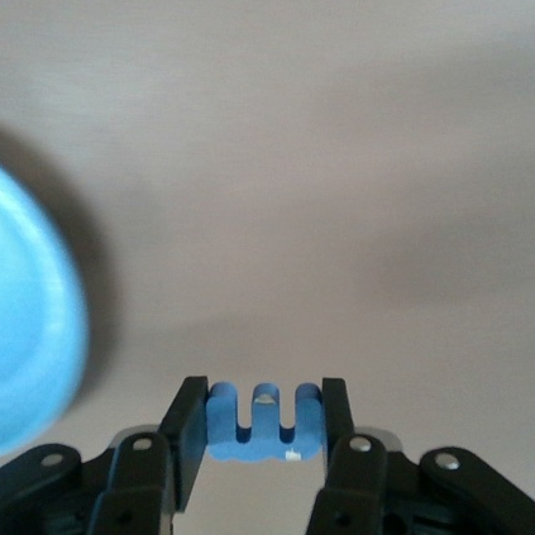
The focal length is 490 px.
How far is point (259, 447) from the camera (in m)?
0.147
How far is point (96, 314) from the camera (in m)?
0.276
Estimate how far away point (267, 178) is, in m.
0.250
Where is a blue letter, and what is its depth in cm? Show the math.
Location: (262, 425)
Endpoints: (266, 382), (266, 459)
Span in pixels = 459 - 382 = 77 px
Real span ~ 2.3 cm
Distance = focal length * real span / span in pixels = 490 * 2.3 / 77 = 14.6 cm
